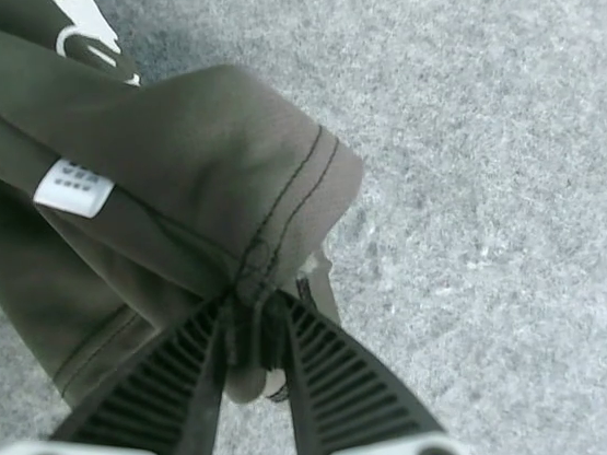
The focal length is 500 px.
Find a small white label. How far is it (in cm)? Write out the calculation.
Pixel: (71, 188)
Endpoints: (42, 177), (103, 205)
Apparent size = √((103 − 42)² + (205 − 177)²) = 67 px
Physical size ≈ 1.9 cm
Depth = focal length × physical size ÷ apparent size = 500 × 1.9 ÷ 67 = 14.2 cm
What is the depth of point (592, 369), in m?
0.238
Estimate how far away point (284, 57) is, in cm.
24.7
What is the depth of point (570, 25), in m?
0.266
